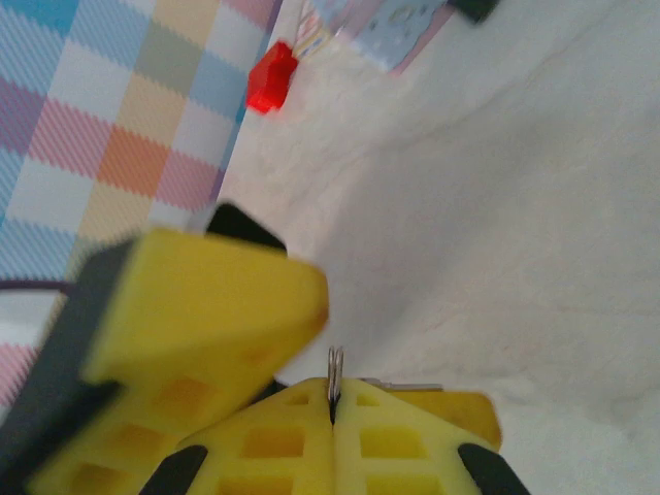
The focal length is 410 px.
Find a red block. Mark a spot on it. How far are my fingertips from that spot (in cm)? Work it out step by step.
Where the fingertips would meet: pixel (331, 401), depth ≈ 9.3 cm
Red block: pixel (269, 79), depth ≈ 52.7 cm
Ahead = object depth - fingertip depth = 52.7 - 9.3 = 43.4 cm
Right of the fingertips ≈ -7.4 cm
Down from the fingertips ≈ -25.6 cm
Straight-line distance = sqrt(ahead^2 + right^2 + down^2) = sqrt(43.4^2 + (-7.4)^2 + (-25.6)^2) = 50.9 cm
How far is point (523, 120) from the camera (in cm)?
25.8
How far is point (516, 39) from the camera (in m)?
0.279
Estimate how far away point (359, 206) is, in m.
0.362
